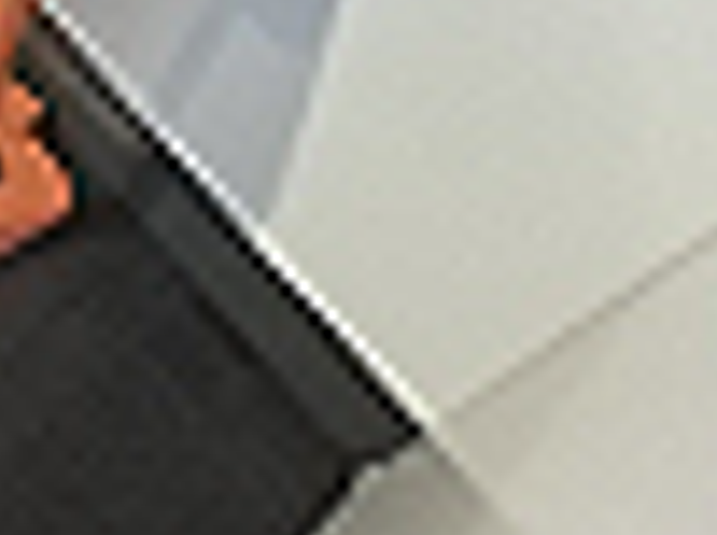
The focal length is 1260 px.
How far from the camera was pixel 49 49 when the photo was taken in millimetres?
1259

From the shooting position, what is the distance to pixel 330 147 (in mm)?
1132

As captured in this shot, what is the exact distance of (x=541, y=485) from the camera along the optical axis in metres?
0.779

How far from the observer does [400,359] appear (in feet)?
3.987

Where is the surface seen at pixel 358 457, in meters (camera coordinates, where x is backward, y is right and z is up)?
(-1.301, -0.004, -0.190)

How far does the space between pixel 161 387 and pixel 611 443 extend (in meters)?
0.588

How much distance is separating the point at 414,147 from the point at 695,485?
53.9 centimetres

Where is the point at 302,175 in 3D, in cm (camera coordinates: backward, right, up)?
(-116.7, -5.4, 8.5)

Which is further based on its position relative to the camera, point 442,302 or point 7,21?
point 442,302

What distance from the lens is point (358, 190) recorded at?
1141mm

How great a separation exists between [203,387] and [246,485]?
0.343 ft

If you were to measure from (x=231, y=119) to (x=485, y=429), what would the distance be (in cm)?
36.9

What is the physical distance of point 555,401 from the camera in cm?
93.5

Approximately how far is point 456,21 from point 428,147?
0.394 feet

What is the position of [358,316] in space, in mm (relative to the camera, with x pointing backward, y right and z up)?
(-1218, -3, -46)

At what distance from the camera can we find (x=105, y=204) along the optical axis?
4.235 feet

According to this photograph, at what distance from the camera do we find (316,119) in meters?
1.126

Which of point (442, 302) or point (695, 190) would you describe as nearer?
point (695, 190)

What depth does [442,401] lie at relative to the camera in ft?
3.971

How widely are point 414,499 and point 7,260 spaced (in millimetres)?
456
